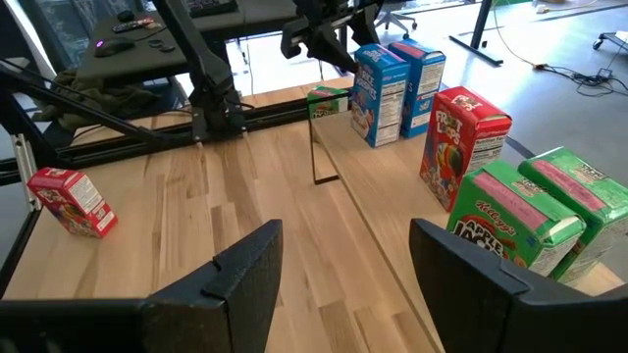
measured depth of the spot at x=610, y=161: 1.838 metres
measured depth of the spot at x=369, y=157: 0.454 metres
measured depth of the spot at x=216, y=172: 0.674 metres
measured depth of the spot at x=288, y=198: 0.605 metres
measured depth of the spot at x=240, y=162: 0.692 metres
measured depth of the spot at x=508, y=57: 2.937 metres
